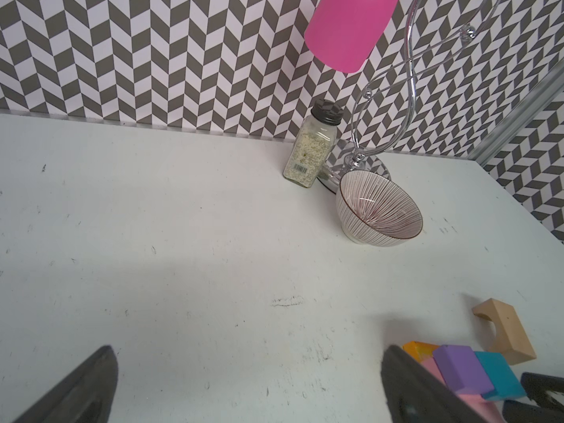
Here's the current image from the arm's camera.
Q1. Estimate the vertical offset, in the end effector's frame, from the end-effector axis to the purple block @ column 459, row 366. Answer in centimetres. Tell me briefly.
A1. It's 10.8 centimeters down in the gripper's frame.

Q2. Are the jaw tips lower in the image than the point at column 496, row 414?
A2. No.

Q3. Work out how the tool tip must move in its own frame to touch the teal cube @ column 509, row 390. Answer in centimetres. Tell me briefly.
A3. You'd move 20.5 centimeters right, 12.1 centimeters down and 5.9 centimeters forward.

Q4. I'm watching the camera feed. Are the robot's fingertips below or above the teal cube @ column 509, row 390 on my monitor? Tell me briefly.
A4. The robot's fingertips appear above the teal cube @ column 509, row 390 in the picture.

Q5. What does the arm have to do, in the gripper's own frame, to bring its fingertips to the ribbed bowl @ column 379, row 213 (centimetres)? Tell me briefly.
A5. Move 20.2 centimeters right, 9.5 centimeters down and 28.6 centimeters forward.

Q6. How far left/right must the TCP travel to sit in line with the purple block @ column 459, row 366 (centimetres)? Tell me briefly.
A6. Should be 16.8 centimeters right.

